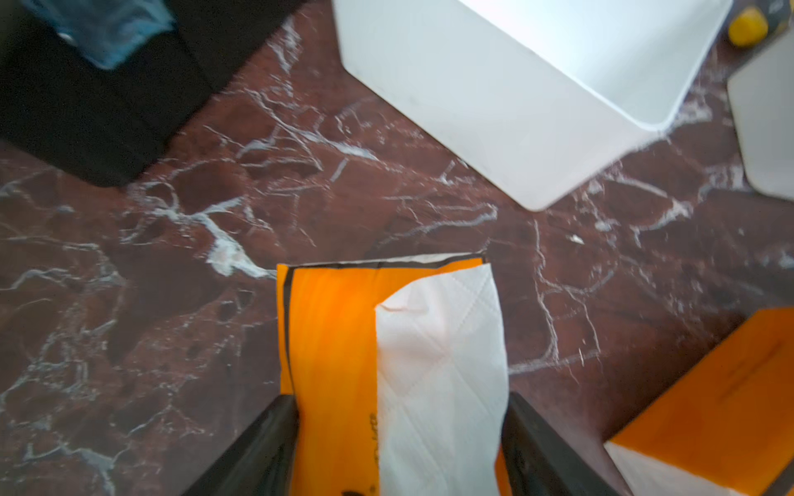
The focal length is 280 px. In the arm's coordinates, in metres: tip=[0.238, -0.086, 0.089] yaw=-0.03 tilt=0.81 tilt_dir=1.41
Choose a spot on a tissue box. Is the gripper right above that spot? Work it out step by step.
Tissue box: pixel (541, 87)
Where the gripper would land: (378, 379)
Error right in the image ≈ 0.072 m
Error up in the image ≈ 0.133 m
Image right, in the arm's axes = (cos(yaw), sin(yaw)) = (cos(-0.03), sin(-0.03)) = (1.000, -0.030)
Image up, in the arm's axes = (-sin(yaw), cos(yaw)) = (0.030, 1.000)
Move = error right × image right + error up × image up = 0.072 × (1.000, -0.030) + 0.133 × (0.030, 1.000) = (0.076, 0.131) m
New position = tip + move = (0.238, -0.086) + (0.076, 0.131) = (0.314, 0.045) m
Length of the move = √(0.076² + 0.131²) = 0.151 m
Lined up (within 0.02 m)? 0.151 ≥ 0.02, so no
